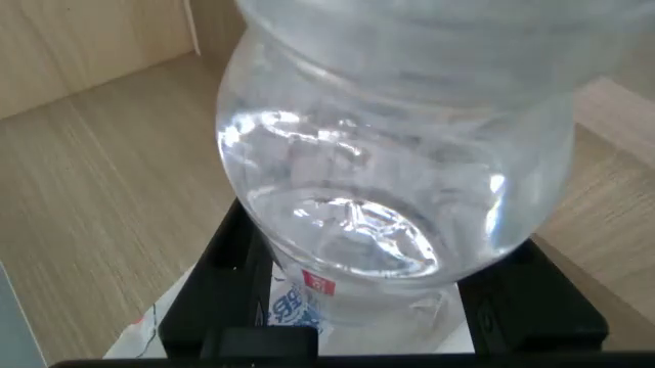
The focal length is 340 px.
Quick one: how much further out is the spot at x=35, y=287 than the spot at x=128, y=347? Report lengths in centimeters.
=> 7.4
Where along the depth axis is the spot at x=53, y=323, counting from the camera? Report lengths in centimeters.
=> 28.4
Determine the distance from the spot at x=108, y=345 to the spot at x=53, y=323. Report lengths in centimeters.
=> 5.3
